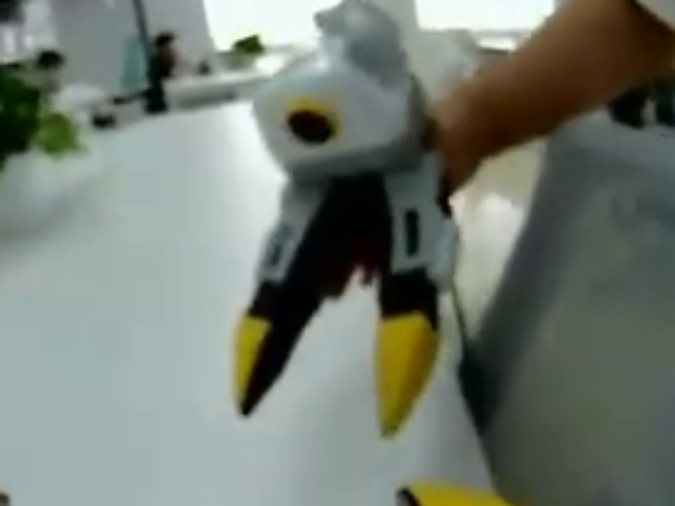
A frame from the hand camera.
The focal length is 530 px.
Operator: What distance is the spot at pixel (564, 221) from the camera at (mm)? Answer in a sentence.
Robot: Its depth is about 317 millimetres.
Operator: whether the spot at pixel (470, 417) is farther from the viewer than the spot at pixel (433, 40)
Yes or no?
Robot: no
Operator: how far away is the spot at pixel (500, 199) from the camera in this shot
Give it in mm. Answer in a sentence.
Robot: That's 2895 millimetres.
